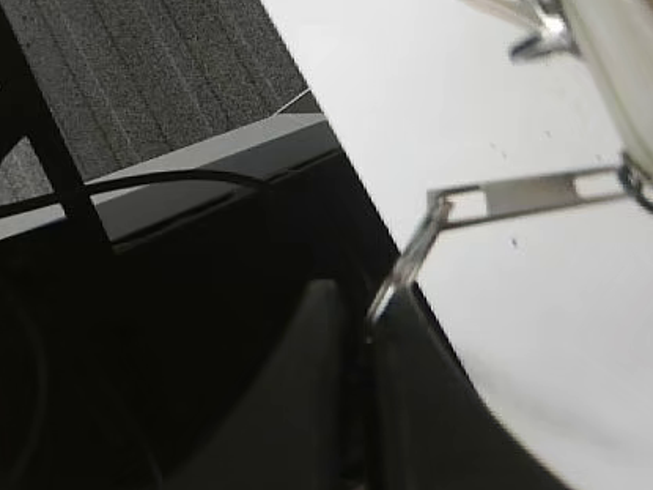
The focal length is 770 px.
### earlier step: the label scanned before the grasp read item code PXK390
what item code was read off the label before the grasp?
the item code was PXK390.

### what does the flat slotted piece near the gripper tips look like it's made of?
shiny metal

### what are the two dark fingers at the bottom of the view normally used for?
gripping and holding things

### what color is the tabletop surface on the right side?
it's white.

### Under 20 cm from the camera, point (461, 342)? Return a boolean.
false

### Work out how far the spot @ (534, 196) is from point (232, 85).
about 106.8 cm

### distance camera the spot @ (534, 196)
about 23.2 cm

